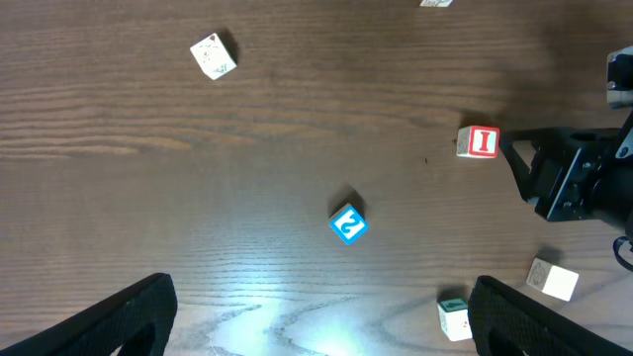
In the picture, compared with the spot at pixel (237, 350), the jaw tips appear higher.
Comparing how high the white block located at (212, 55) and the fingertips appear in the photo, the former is higher.
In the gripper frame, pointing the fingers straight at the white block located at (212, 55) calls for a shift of 10.7 centimetres to the left and 4.1 centimetres up.
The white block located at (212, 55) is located 29.2 centimetres from the end effector's fingertips.
